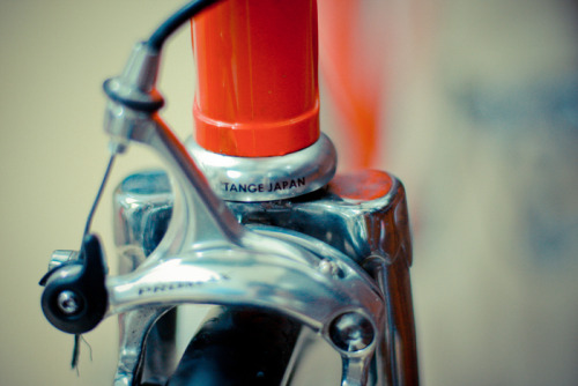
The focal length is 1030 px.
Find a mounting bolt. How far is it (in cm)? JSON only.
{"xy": [352, 332], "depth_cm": 25.6}
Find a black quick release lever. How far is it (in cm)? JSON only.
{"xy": [78, 290], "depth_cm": 24.5}
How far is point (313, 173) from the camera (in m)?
0.266
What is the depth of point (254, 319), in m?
0.282
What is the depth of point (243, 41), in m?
0.252
